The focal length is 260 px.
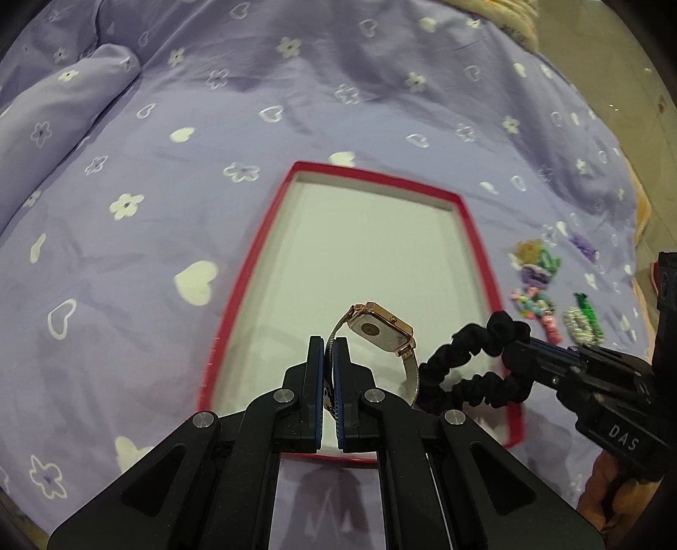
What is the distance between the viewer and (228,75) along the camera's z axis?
13.20 inches

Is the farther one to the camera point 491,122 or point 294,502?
point 491,122

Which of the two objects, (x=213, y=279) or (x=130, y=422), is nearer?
(x=130, y=422)

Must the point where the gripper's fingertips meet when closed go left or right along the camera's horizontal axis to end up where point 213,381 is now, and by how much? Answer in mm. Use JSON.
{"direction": "left", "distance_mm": 69}

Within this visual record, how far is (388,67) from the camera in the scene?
348mm

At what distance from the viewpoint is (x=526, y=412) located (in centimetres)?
15.6

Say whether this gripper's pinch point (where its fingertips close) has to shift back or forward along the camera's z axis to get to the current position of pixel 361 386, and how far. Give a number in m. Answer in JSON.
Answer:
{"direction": "back", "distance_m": 0.046}

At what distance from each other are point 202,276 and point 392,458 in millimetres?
191

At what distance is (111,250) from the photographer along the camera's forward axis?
7.40 inches

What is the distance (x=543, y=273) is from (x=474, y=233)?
128mm

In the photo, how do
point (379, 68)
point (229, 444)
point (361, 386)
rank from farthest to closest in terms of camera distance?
point (379, 68)
point (361, 386)
point (229, 444)

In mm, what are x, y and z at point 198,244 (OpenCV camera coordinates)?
(-114, -31, 212)

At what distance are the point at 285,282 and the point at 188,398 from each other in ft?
0.388

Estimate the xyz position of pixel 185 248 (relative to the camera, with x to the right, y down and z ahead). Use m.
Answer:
(-0.124, -0.026, 0.207)

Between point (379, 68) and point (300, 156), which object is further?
point (379, 68)

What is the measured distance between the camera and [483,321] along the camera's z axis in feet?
0.686

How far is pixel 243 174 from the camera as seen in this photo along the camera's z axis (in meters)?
0.276

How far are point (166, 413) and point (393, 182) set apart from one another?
1.054ft

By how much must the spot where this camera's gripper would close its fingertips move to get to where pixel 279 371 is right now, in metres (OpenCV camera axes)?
(-0.032, 0.028, 0.037)

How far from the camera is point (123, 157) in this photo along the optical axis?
0.260 metres

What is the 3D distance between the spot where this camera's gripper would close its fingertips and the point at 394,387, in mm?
75

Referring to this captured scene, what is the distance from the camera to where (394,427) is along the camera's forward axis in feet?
0.210

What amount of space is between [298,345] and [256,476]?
13.4cm

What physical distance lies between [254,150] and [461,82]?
0.440 m

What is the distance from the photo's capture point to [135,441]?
0.108 metres

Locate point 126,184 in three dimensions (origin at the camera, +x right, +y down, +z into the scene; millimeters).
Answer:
(-246, -116, 236)

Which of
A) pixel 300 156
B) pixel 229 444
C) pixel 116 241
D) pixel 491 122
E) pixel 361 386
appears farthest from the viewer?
pixel 491 122
